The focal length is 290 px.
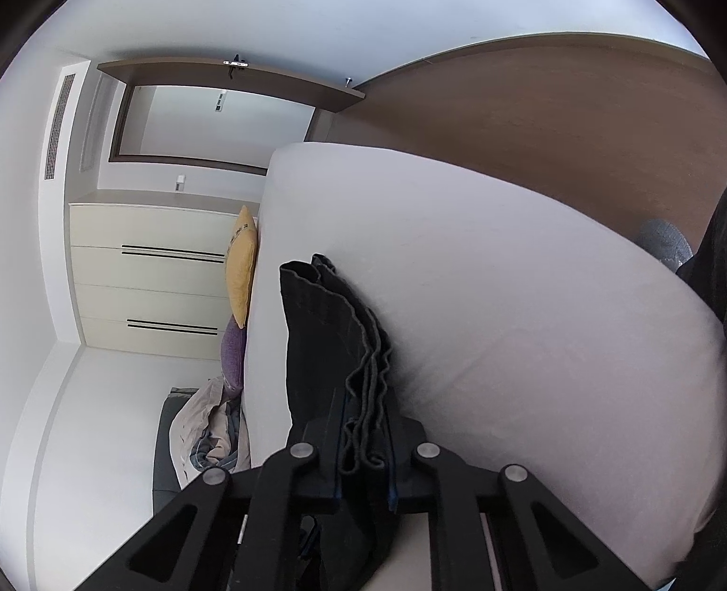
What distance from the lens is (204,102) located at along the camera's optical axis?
2.387 metres

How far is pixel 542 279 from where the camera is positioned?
111 millimetres

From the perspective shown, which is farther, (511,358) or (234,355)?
(234,355)

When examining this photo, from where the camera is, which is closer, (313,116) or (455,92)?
(455,92)

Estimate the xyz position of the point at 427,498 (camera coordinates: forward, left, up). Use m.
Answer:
(0.065, -0.018, -0.055)

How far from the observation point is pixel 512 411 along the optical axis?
112mm

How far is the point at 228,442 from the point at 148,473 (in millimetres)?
1255

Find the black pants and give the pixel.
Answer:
[330,332]

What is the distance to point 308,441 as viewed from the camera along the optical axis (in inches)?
3.43

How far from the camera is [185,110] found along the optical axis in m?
2.314

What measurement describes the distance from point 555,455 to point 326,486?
93 mm

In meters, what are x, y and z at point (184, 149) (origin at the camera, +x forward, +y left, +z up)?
(2.537, 1.972, 1.678)

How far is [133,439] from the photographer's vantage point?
156.0 centimetres

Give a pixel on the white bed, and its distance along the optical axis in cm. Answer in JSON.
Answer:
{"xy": [502, 299], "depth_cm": 13.0}

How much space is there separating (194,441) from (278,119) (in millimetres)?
3310

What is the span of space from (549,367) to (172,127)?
3672mm

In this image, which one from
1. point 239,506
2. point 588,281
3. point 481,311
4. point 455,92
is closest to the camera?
point 239,506

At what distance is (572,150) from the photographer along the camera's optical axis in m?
0.599

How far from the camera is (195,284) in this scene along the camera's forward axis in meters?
2.496
